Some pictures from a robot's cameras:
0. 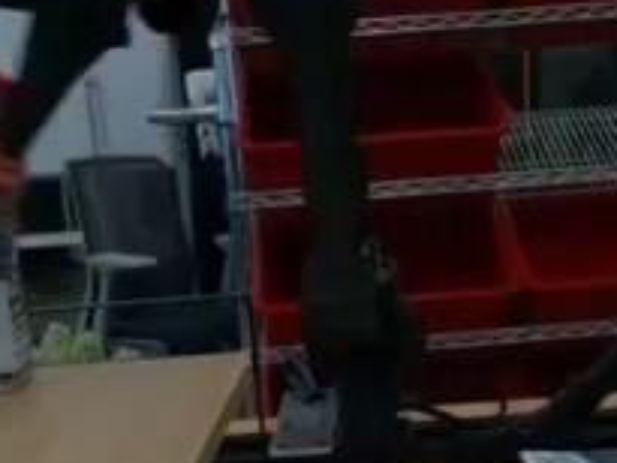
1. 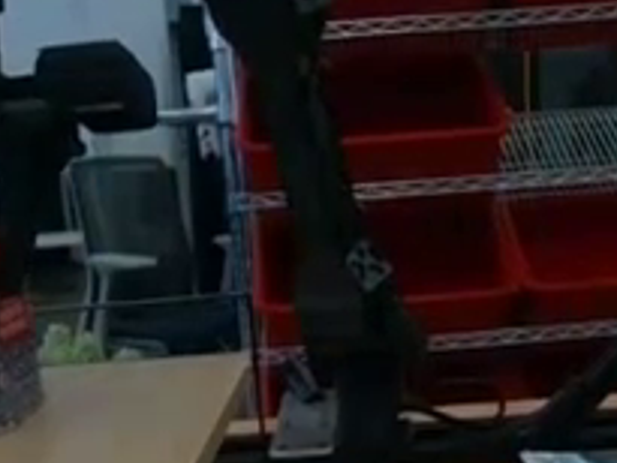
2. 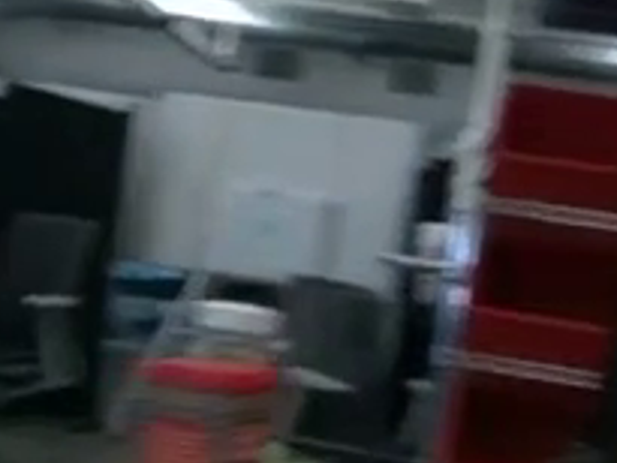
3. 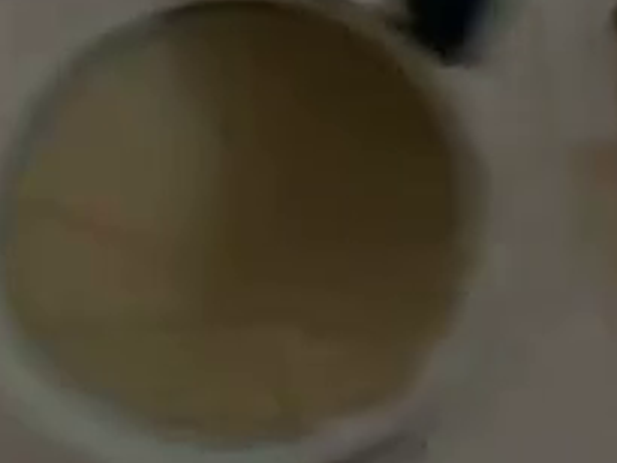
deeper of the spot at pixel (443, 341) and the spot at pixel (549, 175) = the spot at pixel (549, 175)
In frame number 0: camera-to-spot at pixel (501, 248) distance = 2.1 m
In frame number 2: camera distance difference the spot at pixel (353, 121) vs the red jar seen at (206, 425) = 4.5 m
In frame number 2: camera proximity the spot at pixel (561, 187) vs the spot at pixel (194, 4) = the spot at pixel (561, 187)
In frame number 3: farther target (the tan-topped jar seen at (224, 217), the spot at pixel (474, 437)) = the spot at pixel (474, 437)
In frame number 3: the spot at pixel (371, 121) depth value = 0.1 m
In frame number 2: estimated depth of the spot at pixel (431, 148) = 4.9 m
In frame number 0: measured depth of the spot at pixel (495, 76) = 2.2 m
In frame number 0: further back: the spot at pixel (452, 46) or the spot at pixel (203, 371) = the spot at pixel (452, 46)
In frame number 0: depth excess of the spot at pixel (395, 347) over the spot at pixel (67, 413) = 0.3 m
